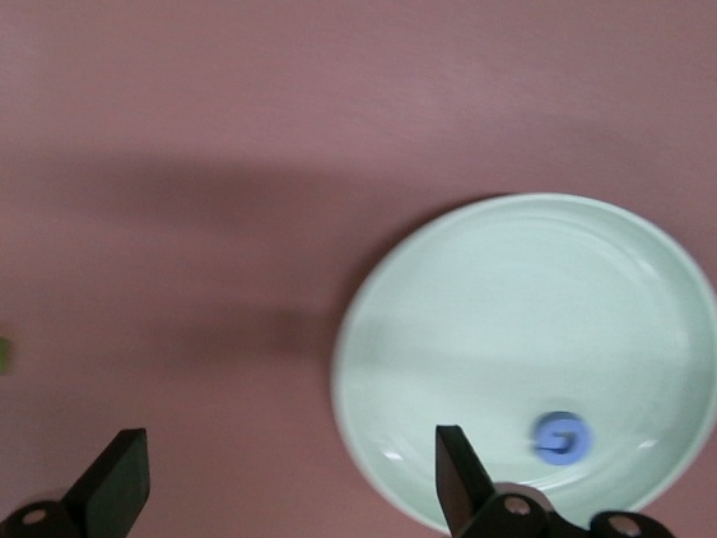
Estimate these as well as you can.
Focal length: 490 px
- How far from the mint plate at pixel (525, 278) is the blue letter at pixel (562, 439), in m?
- 0.095 meters.
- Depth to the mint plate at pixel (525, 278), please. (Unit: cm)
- 26.4 centimeters.
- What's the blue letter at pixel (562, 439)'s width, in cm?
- 3.4 centimeters.
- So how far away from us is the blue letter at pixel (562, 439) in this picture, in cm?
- 27.5 centimeters.
